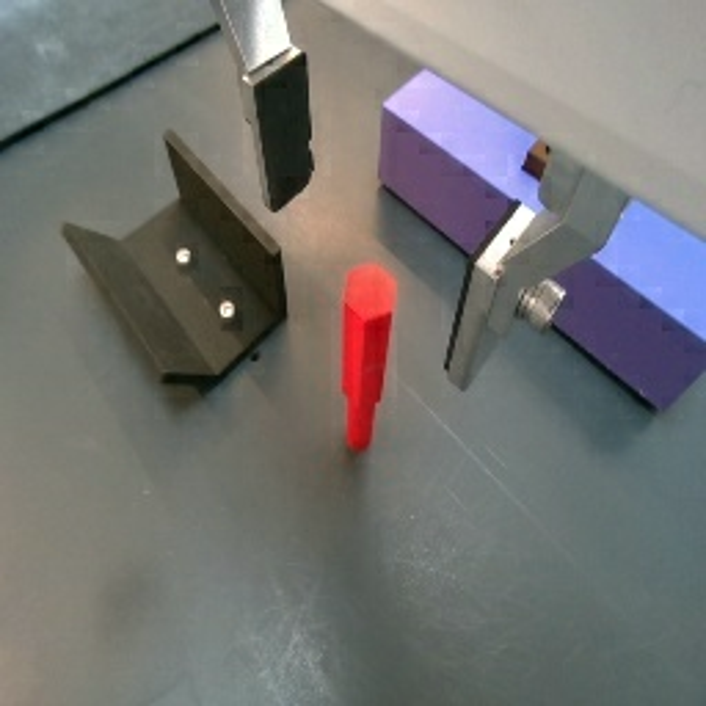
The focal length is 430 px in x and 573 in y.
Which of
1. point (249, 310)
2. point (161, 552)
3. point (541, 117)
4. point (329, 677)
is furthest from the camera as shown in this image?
point (249, 310)

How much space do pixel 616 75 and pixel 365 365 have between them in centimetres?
13.4

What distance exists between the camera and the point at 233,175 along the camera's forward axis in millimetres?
350

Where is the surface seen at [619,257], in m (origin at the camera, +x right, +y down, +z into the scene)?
(0.156, -0.041, 0.243)

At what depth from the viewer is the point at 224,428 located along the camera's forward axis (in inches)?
10.00

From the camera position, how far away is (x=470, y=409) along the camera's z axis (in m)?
0.262

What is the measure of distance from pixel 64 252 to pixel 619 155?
0.351 m

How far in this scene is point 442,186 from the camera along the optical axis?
0.978ft

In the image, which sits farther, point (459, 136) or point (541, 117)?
point (459, 136)

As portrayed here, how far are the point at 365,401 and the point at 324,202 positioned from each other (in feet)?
0.553

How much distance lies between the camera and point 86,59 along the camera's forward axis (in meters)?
0.384

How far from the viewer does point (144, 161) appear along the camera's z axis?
35.6 cm

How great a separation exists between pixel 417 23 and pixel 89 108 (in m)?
0.411

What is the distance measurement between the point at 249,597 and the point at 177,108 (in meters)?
0.327

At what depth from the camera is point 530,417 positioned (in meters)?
0.260

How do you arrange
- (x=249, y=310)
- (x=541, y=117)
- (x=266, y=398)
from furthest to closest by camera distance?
(x=249, y=310) → (x=266, y=398) → (x=541, y=117)

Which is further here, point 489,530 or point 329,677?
point 489,530

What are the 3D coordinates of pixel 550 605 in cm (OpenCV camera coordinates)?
(10.3, 9.6, 21.5)

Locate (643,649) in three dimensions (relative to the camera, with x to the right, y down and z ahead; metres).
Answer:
(0.145, 0.108, 0.207)

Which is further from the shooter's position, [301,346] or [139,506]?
[301,346]

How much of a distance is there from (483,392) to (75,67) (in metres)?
0.405

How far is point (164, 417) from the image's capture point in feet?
0.843

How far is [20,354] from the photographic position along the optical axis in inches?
10.80
